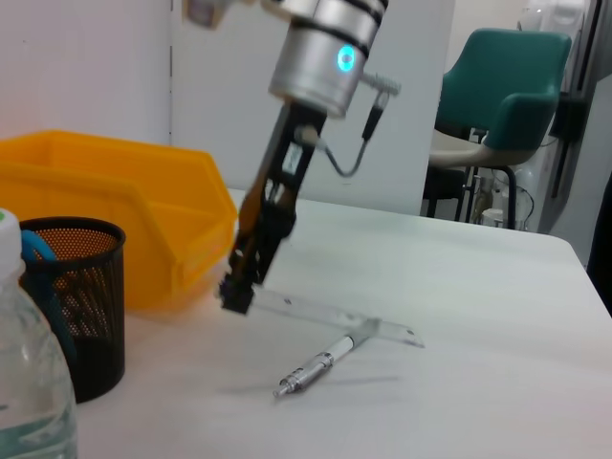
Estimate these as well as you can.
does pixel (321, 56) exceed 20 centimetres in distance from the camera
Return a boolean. true
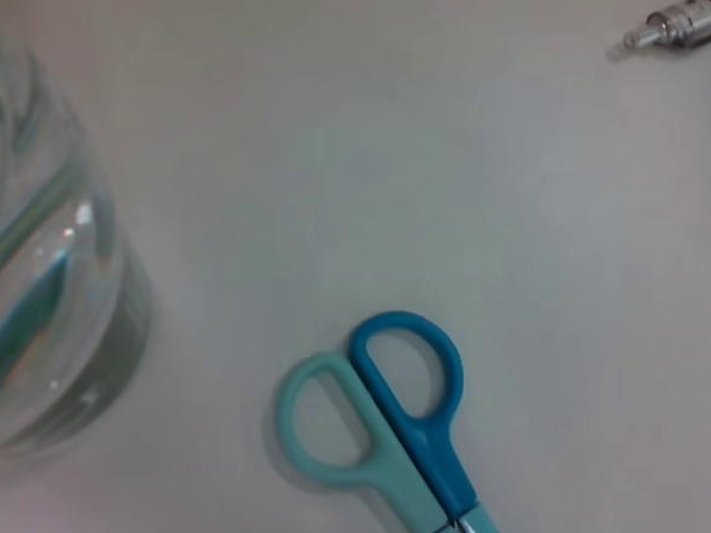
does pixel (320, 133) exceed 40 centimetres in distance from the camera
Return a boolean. false
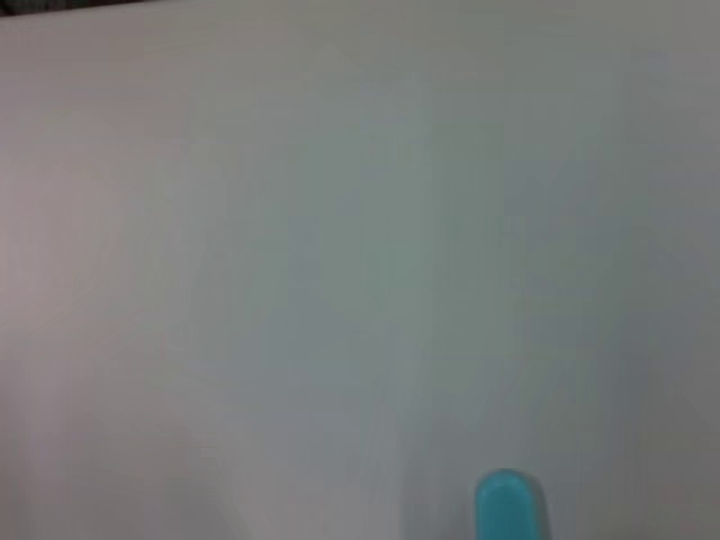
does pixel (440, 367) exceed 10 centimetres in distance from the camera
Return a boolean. true
